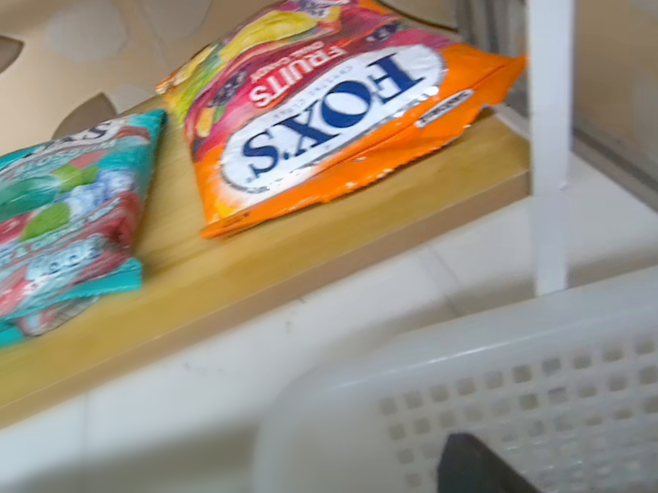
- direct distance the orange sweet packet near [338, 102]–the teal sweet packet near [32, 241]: 0.139 meters
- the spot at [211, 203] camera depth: 0.196 meters
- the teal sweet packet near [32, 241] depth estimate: 0.187 meters
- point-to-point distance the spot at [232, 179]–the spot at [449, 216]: 0.080 meters
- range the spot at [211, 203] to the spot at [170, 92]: 0.097 meters
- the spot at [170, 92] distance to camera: 0.258 meters
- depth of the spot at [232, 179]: 0.197 meters
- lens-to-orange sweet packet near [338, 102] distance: 0.204 meters
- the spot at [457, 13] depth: 0.546 meters
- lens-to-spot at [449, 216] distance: 0.189 meters
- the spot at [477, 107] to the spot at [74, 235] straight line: 0.157 meters
